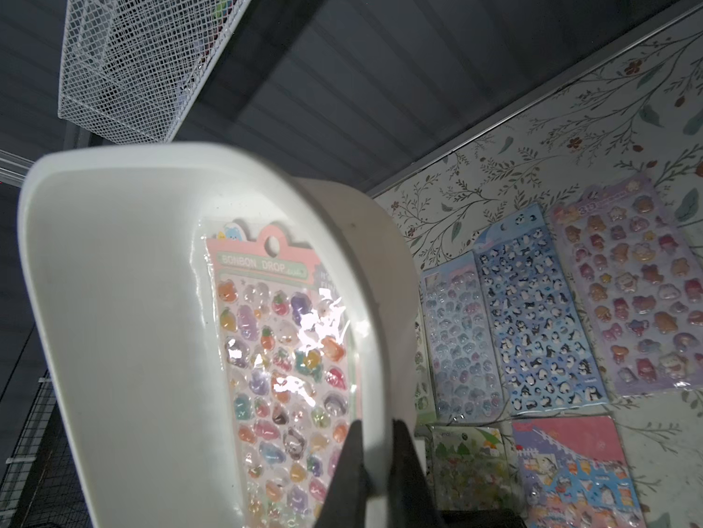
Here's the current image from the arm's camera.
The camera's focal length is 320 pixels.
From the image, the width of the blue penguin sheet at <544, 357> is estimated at 10 cm.
